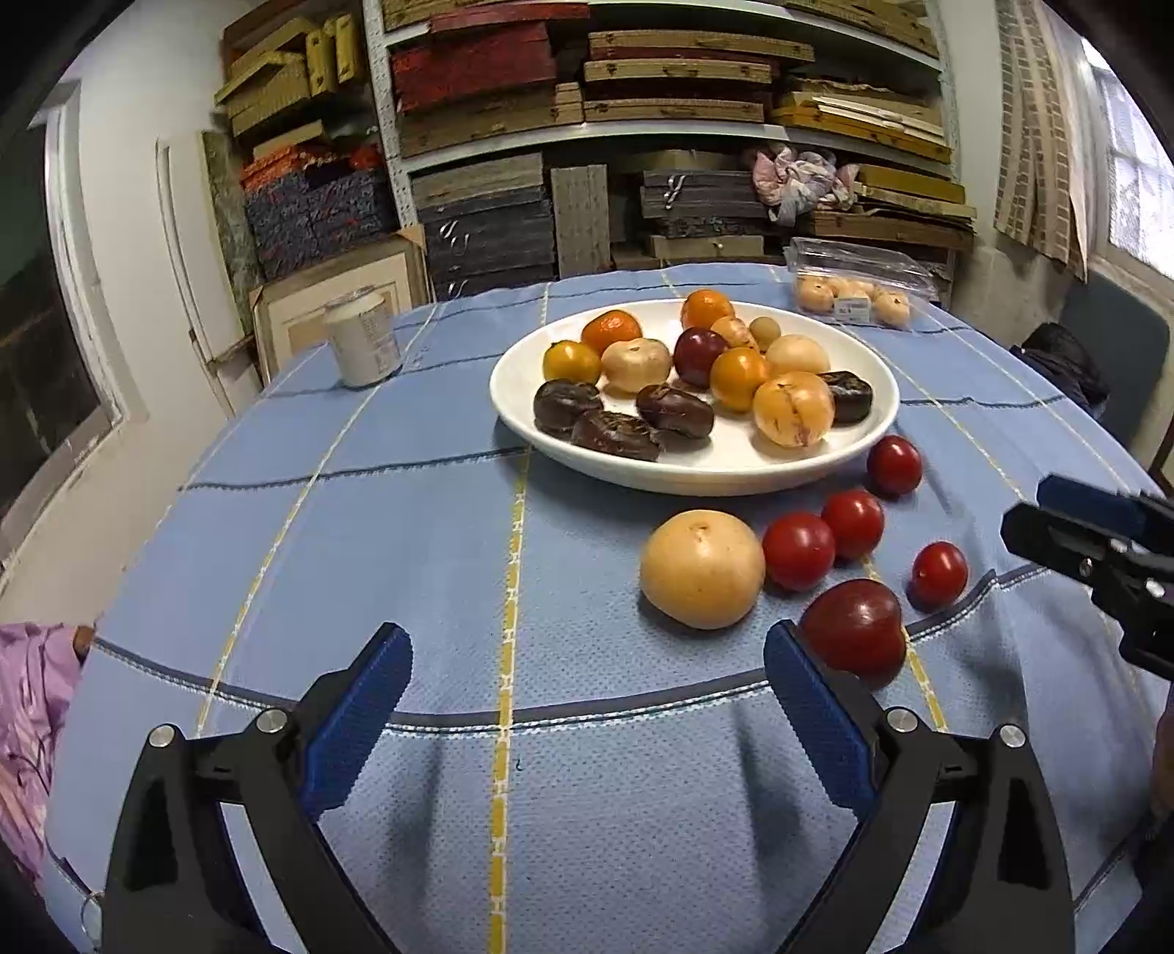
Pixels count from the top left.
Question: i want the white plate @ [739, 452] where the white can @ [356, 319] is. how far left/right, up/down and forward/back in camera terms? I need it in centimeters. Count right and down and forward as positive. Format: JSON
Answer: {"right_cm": -29.2, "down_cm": -13.9, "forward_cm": 11.8}

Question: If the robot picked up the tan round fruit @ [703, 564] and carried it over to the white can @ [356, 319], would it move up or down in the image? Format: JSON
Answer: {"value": "up"}

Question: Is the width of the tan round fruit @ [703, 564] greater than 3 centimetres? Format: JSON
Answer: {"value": true}

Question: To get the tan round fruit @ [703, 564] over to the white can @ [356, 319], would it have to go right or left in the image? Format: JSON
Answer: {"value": "left"}

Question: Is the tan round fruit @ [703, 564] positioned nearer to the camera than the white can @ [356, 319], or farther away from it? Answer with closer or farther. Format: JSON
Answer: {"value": "closer"}

